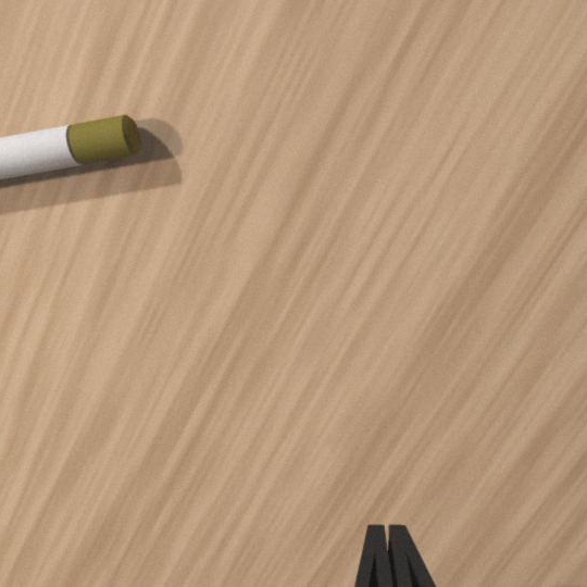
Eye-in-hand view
How much should the end effector move right or left, up or down, and forward or back to get to the spot at (x=548, y=132)?
Options: left: 41mm / down: 78mm / forward: 52mm | left: 41mm / up: 78mm / forward: 52mm | right: 41mm / up: 78mm / forward: 52mm | right: 41mm / down: 78mm / forward: 52mm
=> right: 41mm / up: 78mm / forward: 52mm
Sideways, where's the spot at (x=427, y=363) compared to the fingertips?
=> Right: 15mm.
vertical offset of the spot at (x=427, y=363) from the tool axis in the gripper frame?
=> Up: 18mm.
